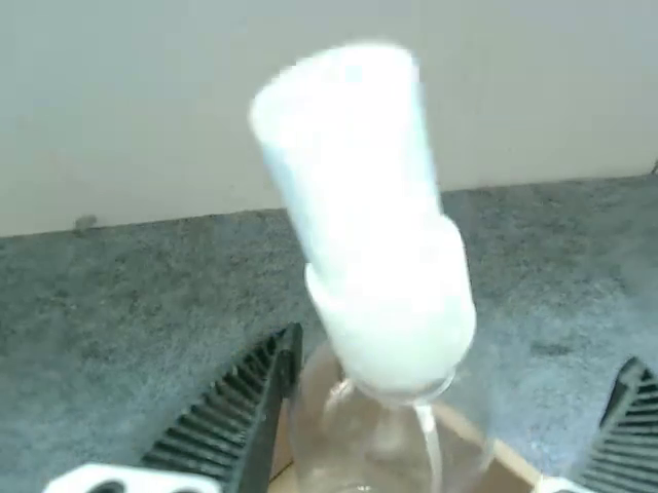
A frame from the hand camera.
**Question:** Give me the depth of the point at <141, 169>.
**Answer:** about 26 cm

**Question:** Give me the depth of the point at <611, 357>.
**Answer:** about 21 cm

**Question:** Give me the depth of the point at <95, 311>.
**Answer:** about 22 cm

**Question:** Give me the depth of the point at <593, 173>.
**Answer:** about 33 cm

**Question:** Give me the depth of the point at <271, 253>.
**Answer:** about 26 cm

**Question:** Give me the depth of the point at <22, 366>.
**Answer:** about 20 cm

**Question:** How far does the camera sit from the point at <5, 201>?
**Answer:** about 25 cm

